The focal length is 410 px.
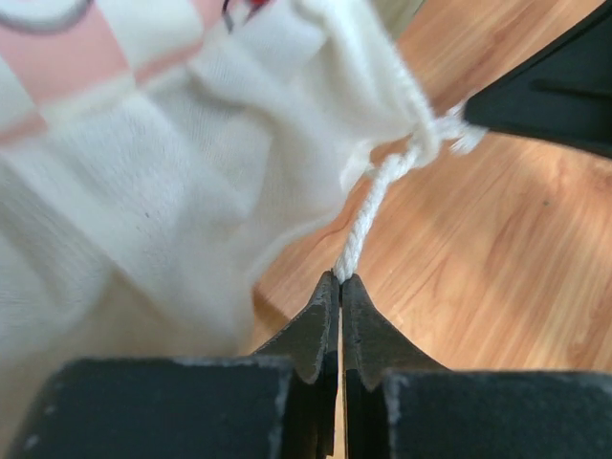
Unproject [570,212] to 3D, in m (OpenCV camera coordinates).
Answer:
(0.194, -0.012, 0.285)

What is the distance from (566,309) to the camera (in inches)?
10.39

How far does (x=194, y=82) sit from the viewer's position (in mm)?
92

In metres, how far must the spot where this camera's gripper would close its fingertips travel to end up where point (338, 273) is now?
0.009

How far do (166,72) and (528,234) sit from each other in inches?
10.21

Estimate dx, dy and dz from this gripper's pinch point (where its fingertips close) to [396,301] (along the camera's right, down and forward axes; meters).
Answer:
(0.038, 0.022, 0.082)

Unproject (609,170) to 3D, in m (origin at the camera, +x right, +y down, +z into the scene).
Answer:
(0.244, -0.047, 0.307)

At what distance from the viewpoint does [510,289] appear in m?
0.26

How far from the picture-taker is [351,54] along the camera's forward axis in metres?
0.12

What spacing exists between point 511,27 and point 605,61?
176 millimetres

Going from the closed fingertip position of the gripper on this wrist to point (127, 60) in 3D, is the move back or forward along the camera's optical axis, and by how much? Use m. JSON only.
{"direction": "back", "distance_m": 0.071}

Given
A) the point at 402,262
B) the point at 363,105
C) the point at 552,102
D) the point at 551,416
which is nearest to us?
the point at 551,416

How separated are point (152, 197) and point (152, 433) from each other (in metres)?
0.07

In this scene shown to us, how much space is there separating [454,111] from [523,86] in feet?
0.13

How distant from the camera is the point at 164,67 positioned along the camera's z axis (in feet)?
0.28

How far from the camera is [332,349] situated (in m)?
0.08

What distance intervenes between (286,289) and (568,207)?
22.0 centimetres

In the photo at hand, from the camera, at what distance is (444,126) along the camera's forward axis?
21.6cm

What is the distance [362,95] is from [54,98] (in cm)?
8.3

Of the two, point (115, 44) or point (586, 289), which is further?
point (586, 289)

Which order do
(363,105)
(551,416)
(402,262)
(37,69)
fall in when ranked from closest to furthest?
(551,416)
(37,69)
(363,105)
(402,262)

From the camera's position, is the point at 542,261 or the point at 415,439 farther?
the point at 542,261

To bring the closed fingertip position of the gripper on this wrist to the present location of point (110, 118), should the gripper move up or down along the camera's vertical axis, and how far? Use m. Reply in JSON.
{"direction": "up", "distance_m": 0.040}

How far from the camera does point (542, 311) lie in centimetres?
25.8

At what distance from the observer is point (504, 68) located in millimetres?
297

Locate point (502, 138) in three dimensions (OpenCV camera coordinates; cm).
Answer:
(14.0, -6.5, 28.2)
